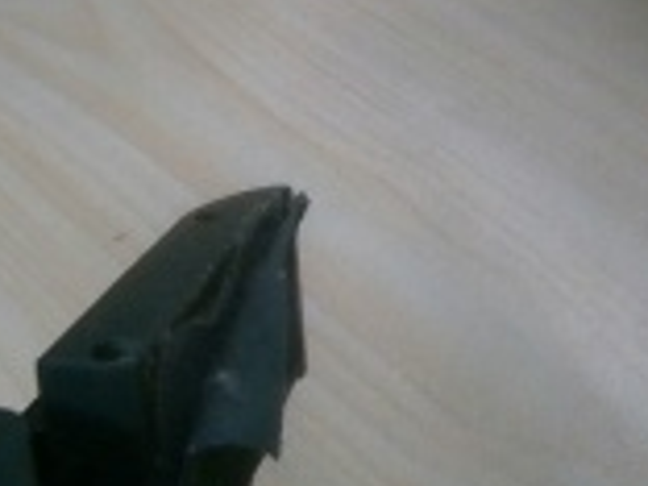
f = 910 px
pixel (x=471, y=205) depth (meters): 0.156
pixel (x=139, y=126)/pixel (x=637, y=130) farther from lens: pixel (x=139, y=126)
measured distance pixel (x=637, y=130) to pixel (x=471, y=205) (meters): 0.032
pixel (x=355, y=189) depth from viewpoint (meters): 0.165
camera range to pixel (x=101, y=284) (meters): 0.173
